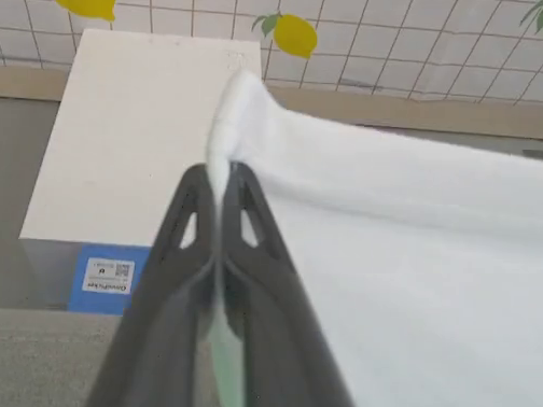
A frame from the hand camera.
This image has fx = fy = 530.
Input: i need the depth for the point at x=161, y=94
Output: 57.5 centimetres.
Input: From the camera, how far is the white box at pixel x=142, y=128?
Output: 54.4 centimetres.
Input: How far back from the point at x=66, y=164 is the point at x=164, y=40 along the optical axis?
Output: 11.9 centimetres.
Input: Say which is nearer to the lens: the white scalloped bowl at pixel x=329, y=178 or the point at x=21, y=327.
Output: I'd need a view that shows the white scalloped bowl, and this one doesn't.
